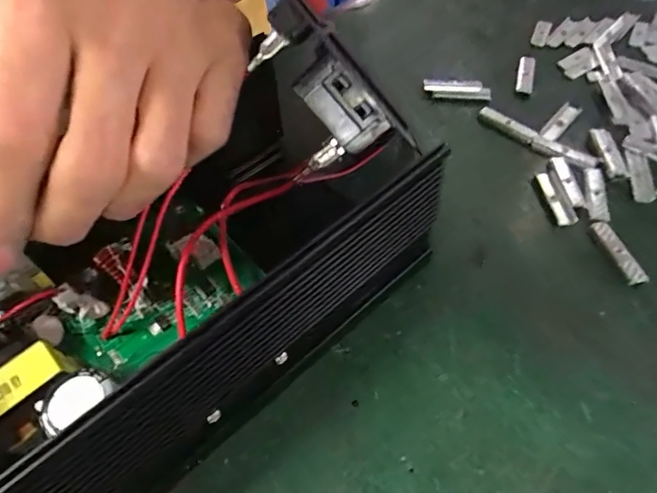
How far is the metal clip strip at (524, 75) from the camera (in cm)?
25.5
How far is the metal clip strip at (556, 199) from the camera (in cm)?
20.8
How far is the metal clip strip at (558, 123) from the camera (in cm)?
23.0
